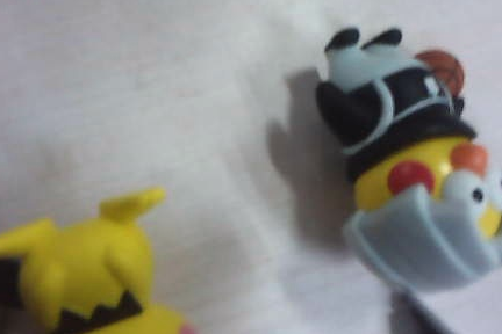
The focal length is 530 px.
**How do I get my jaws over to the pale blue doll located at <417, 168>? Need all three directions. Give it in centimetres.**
Right: 4.4 cm, up: 1.6 cm, forward: 2.1 cm

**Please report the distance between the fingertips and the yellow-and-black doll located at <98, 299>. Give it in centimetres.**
1.8 cm

